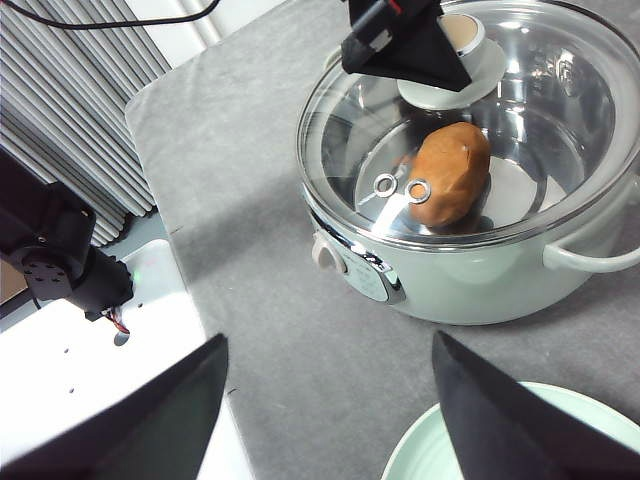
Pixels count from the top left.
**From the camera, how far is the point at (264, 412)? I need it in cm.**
39.0 centimetres

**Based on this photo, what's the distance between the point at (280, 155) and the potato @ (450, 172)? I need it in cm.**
27.0 centimetres

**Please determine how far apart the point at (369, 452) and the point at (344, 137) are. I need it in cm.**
26.0 centimetres

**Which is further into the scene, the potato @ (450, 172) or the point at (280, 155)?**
the point at (280, 155)

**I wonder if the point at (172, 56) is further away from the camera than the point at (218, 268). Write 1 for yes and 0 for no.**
1

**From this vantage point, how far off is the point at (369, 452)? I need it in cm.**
34.9 centimetres

